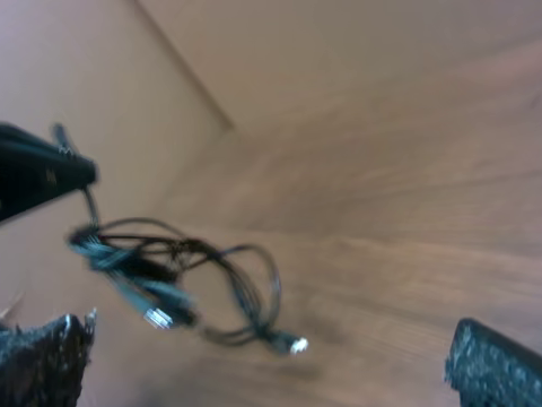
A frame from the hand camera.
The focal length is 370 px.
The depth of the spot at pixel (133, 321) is 26.1 inches.
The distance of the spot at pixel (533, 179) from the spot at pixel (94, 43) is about 40.1 inches.
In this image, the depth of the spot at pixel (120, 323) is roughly 27.3 inches.
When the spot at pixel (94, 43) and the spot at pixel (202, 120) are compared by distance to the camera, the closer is the spot at pixel (94, 43).
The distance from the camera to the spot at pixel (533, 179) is 13.6 inches.
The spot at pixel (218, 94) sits 41.1 inches from the camera.
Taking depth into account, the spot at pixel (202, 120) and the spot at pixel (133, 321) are 26.7 inches apart.
